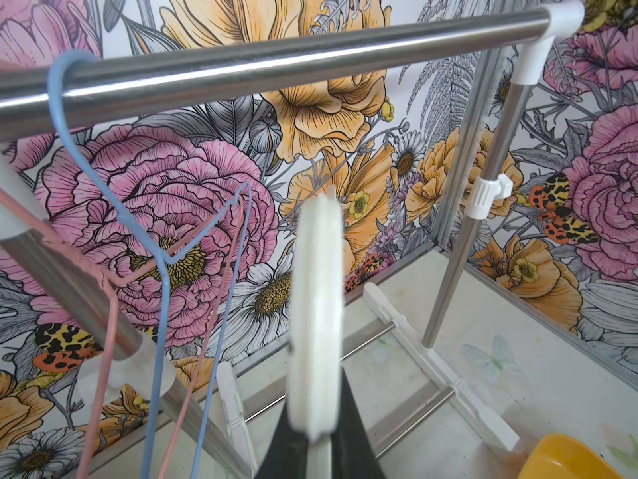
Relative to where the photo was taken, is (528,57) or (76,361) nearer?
(528,57)

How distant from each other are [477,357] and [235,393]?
1.666ft

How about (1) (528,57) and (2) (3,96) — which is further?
(1) (528,57)

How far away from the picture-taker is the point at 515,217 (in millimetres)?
677

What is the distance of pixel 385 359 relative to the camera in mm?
593

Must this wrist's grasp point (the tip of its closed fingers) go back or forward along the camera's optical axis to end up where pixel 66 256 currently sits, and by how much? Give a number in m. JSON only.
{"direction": "forward", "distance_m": 0.036}

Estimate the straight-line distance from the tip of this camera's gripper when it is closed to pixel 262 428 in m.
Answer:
0.509

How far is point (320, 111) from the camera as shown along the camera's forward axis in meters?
0.428

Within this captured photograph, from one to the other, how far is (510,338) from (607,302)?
0.212 metres

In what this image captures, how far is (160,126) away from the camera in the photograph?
1.044 ft

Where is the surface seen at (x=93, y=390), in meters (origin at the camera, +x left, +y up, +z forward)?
(0.147, -0.092, 0.179)

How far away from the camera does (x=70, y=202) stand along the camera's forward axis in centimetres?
30.4

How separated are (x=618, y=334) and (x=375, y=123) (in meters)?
0.687

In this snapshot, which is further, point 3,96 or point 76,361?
point 76,361

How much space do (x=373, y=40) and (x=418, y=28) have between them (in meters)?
0.038

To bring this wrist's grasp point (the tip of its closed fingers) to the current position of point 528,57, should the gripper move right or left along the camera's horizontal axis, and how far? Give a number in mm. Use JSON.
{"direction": "right", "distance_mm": 194}

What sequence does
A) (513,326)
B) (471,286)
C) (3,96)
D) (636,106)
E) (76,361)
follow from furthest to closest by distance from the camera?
(471,286)
(513,326)
(636,106)
(76,361)
(3,96)

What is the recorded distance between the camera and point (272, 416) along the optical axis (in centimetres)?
52.2

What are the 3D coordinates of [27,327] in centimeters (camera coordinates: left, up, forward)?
(36.3, -10.2, 34.1)

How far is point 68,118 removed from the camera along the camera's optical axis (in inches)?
4.22

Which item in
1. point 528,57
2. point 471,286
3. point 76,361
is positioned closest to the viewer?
point 528,57

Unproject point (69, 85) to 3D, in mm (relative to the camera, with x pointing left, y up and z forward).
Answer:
(95, 55, 102)

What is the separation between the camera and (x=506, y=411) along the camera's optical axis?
0.510 metres

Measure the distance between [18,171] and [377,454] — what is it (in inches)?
23.81

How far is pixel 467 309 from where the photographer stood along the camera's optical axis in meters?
0.674

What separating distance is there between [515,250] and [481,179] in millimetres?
508

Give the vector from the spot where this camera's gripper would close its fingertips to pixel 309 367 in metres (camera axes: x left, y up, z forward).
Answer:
(0.003, 0.018, -0.028)
